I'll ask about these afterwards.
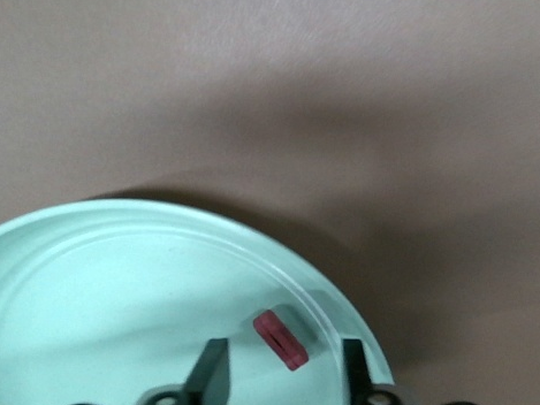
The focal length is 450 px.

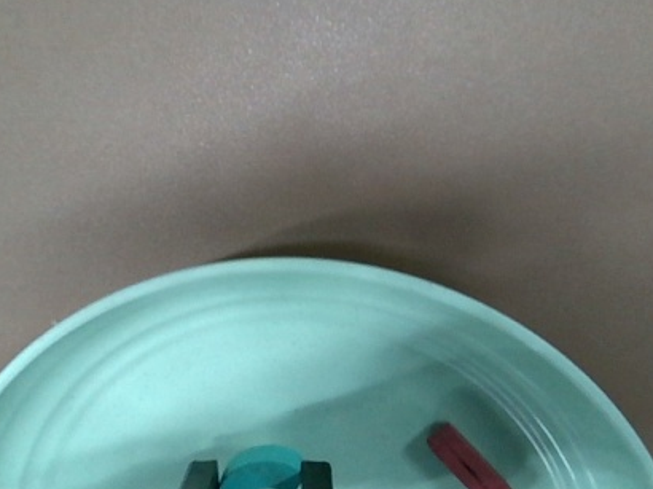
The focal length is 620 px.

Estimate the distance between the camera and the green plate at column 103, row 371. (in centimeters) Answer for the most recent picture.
15.7
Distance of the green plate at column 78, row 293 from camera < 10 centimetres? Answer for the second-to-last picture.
no
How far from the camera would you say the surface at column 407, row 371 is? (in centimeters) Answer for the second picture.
16.0
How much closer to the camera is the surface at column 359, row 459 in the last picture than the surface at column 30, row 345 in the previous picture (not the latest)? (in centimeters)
3.0
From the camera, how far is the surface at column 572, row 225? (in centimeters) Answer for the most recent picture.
16.1
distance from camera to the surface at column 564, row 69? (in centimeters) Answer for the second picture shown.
15.5
